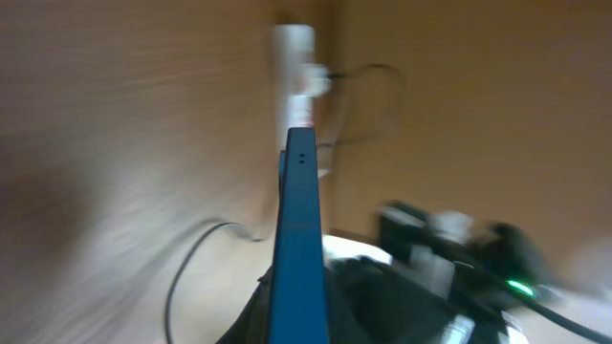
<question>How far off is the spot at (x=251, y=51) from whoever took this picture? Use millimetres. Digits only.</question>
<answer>392</answer>
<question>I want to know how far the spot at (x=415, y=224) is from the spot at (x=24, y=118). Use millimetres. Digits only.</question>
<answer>262</answer>
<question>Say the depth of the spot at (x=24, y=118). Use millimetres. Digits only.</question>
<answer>173</answer>
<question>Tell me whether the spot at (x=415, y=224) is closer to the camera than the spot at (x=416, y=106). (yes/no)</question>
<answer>Yes.</answer>
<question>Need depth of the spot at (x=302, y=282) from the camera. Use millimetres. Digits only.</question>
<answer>74</answer>
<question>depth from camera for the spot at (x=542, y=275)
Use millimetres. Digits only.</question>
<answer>256</answer>
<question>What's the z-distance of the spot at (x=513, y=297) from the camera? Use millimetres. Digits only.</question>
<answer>259</answer>
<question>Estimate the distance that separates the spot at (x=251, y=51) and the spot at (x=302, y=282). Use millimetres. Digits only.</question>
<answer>372</answer>
